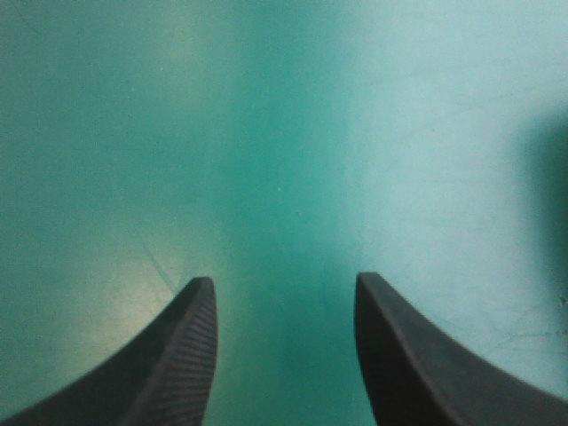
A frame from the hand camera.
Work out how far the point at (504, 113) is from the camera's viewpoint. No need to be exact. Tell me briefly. The point at (504, 113) is at a depth of 193 mm.
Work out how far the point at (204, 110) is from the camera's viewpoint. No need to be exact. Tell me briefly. The point at (204, 110) is at a depth of 215 mm.
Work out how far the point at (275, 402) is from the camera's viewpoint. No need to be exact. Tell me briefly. The point at (275, 402) is at a depth of 189 mm.
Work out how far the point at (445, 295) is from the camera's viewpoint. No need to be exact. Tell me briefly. The point at (445, 295) is at a depth of 185 mm.
